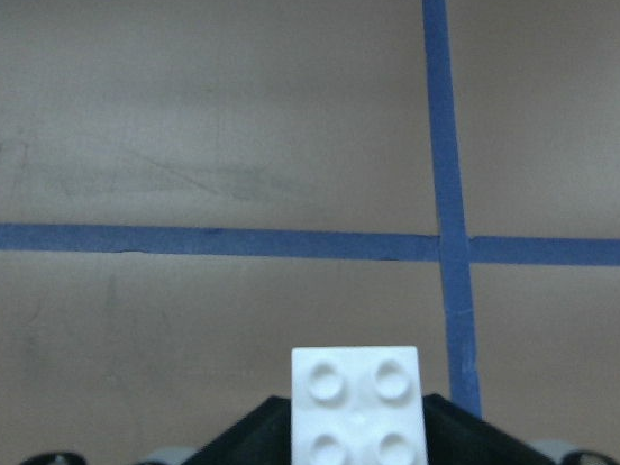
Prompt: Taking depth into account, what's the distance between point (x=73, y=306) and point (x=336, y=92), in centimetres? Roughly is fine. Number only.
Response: 13

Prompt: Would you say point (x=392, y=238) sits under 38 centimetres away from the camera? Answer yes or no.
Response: Yes

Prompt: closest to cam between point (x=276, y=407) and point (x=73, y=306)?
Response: point (x=276, y=407)

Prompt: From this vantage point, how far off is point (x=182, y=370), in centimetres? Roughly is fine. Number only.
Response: 17

